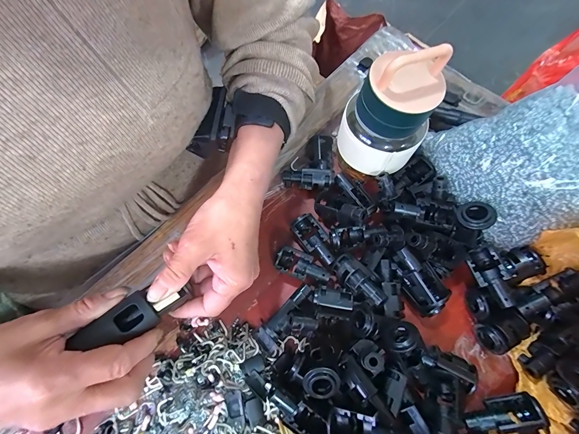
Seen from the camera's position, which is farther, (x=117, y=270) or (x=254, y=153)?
(x=117, y=270)

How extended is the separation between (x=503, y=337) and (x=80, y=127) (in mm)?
334

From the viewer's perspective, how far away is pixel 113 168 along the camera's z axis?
0.569 feet

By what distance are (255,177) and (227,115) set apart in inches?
3.17

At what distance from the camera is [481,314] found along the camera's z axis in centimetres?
24.0

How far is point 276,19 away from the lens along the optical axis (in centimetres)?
23.1

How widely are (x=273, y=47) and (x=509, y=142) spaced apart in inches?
8.25

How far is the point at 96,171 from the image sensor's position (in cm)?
16.7

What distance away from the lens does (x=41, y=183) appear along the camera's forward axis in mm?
154

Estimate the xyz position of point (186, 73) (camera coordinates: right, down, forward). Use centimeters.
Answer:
(-6.9, -9.7, 18.6)

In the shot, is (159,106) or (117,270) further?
(117,270)

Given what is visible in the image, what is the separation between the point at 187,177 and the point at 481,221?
26.3 cm

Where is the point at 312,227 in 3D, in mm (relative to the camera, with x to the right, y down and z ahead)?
(24, 11, 279)

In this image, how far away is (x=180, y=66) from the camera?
0.594 ft

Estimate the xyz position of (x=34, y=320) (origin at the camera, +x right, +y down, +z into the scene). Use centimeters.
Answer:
(-16.3, 6.6, 17.7)

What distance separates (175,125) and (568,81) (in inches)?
12.35

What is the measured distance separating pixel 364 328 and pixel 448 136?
197 mm

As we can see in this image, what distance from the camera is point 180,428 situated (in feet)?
0.72

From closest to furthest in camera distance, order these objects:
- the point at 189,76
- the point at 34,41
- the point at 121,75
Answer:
the point at 34,41 < the point at 121,75 < the point at 189,76

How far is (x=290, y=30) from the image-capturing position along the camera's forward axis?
0.24 metres

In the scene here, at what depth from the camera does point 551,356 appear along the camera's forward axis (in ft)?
0.74

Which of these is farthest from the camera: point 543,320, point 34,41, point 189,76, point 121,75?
point 543,320
